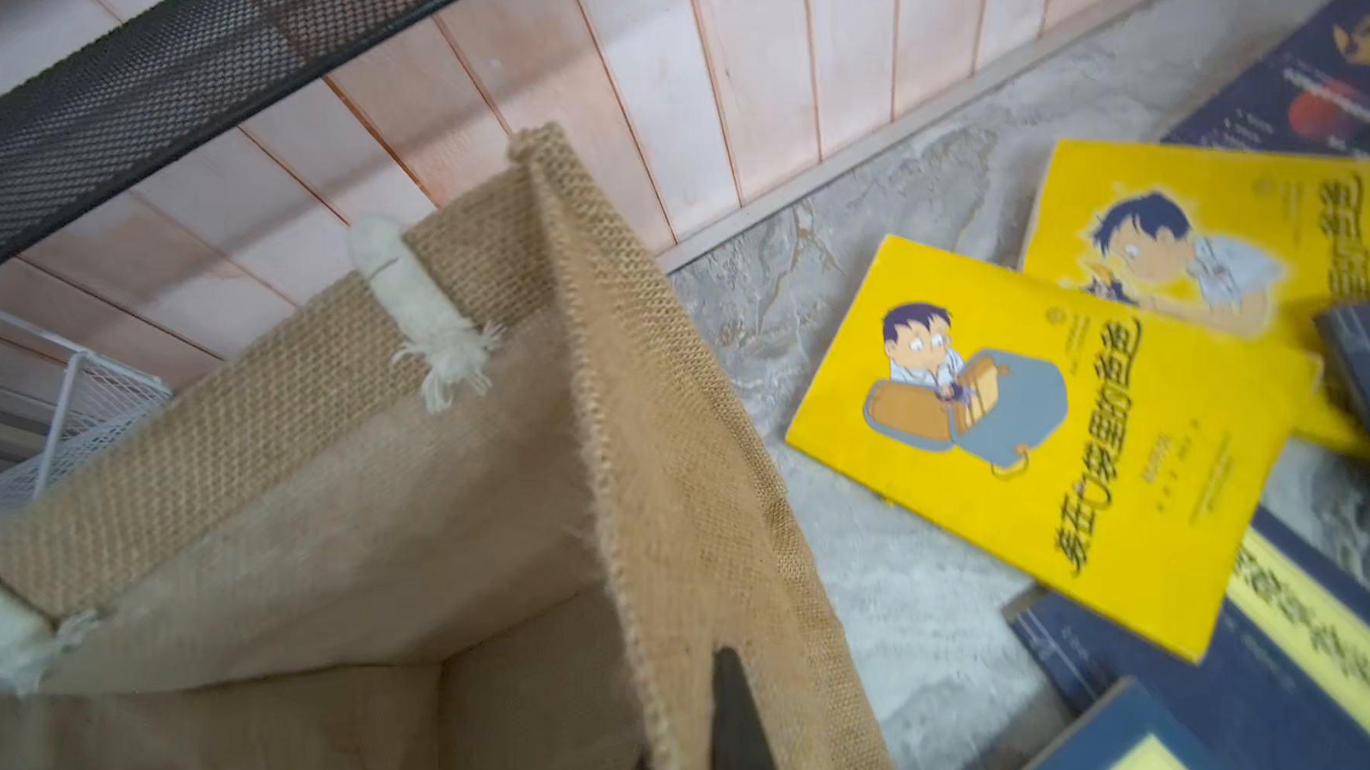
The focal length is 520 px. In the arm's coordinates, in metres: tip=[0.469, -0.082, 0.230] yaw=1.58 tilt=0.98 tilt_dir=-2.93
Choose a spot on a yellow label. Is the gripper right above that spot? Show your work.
Yellow label: at (1283, 601)
Spot straight below the gripper: (703, 672)
Error right in the picture ≈ 0.213 m
Error up in the picture ≈ 0.026 m
Picture right, in the arm's axes = (cos(yaw), sin(yaw)) = (cos(1.58), sin(1.58)) = (-0.009, 1.000)
Picture up, in the arm's axes = (-sin(yaw), cos(yaw)) = (-1.000, -0.009)
Move = error right × picture right + error up × picture up = 0.213 × (-0.009, 1.000) + 0.026 × (-1.000, -0.009) = (-0.028, 0.213) m
Goal = tip + move = (0.469, -0.082) + (-0.028, 0.213) = (0.441, 0.131) m
Length of the move = √((-0.028)² + 0.213²) = 0.215 m
Lined up (within 0.02 m)? 0.215 ≥ 0.02, so no
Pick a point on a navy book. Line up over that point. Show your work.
Navy book: at (1314, 698)
Spot straight below the gripper: (703, 672)
Error right in the picture ≈ 0.209 m
Error up in the picture ≈ -0.010 m
Picture right, in the arm's axes = (cos(yaw), sin(yaw)) = (cos(1.58), sin(1.58)) = (-0.009, 1.000)
Picture up, in the arm's axes = (-sin(yaw), cos(yaw)) = (-1.000, -0.009)
Move = error right × picture right + error up × picture up = 0.209 × (-0.009, 1.000) + (-0.010) × (-1.000, -0.009) = (0.008, 0.209) m
Goal = tip + move = (0.469, -0.082) + (0.008, 0.209) = (0.477, 0.127) m
Length of the move = √(0.008² + 0.209²) = 0.209 m
Already lined up (within 0.02 m)? 0.209 ≥ 0.02, so no
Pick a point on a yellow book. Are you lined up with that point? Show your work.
Yellow book: at (1078, 428)
Spot straight below the gripper: (703, 672)
Error right in the picture ≈ 0.148 m
Error up in the picture ≈ 0.105 m
Picture right, in the arm's axes = (cos(yaw), sin(yaw)) = (cos(1.58), sin(1.58)) = (-0.009, 1.000)
Picture up, in the arm's axes = (-sin(yaw), cos(yaw)) = (-1.000, -0.009)
Move = error right × picture right + error up × picture up = 0.148 × (-0.009, 1.000) + 0.105 × (-1.000, -0.009) = (-0.106, 0.147) m
Goal = tip + move = (0.469, -0.082) + (-0.106, 0.147) = (0.363, 0.065) m
Length of the move = √((-0.106)² + 0.147²) = 0.181 m
Lined up (within 0.02 m)? 0.181 ≥ 0.02, so no
